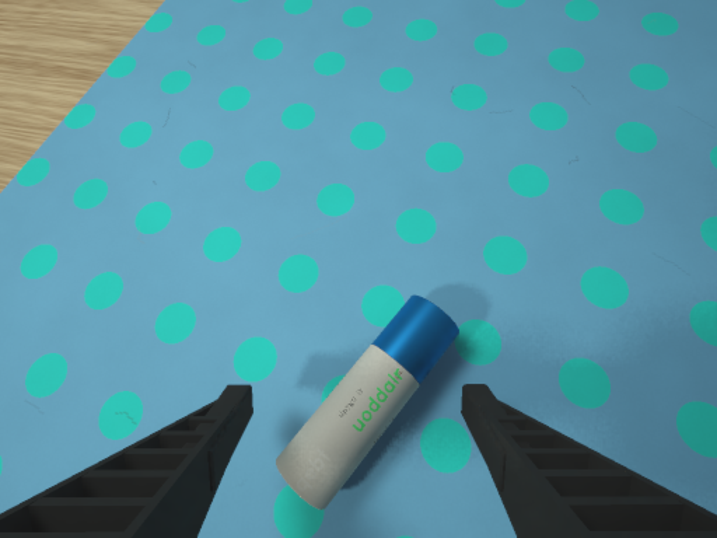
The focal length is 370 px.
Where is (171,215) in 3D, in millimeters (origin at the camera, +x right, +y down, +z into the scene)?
(-85, -25, 170)

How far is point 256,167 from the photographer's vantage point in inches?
6.94

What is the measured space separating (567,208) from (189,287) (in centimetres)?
16.1

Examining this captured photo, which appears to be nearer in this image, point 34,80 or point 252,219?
point 252,219

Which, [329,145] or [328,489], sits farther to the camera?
[329,145]

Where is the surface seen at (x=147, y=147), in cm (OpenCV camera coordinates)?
(-10.5, -6.0, 18.6)

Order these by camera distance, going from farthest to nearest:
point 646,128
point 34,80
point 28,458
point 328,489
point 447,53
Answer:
point 34,80 → point 447,53 → point 646,128 → point 28,458 → point 328,489

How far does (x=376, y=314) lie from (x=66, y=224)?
0.15 metres

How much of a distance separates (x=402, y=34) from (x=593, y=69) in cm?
9.7

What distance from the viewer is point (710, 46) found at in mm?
180

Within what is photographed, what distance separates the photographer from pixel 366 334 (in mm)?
143

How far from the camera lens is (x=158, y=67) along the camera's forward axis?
0.21 meters

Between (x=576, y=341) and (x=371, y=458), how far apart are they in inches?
3.31

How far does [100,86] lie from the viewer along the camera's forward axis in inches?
8.11

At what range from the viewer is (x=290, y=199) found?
168 mm

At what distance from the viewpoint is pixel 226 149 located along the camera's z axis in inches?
7.16

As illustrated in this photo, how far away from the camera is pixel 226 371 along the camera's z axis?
14.2cm
